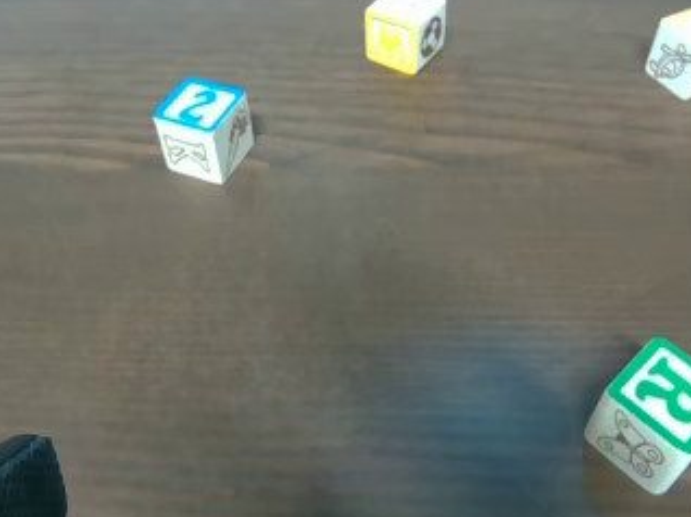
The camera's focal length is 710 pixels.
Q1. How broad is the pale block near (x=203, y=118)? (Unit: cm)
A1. 4.3

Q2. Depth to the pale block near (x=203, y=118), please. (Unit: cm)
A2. 28.6

